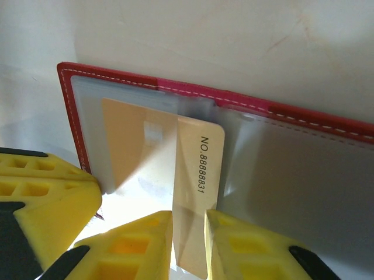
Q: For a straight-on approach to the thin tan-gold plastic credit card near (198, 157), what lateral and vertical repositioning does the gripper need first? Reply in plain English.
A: To aim the arm at the thin tan-gold plastic credit card near (198, 157), jog it 3mm right and 30mm up.
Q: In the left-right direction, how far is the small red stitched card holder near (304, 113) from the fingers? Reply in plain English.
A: The side-to-side move that centers the gripper on the small red stitched card holder near (304, 113) is 32mm right.
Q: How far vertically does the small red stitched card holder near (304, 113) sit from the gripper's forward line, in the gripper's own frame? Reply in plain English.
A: The up/down move of the end effector in its own frame that lines it up with the small red stitched card holder near (304, 113) is 50mm up.
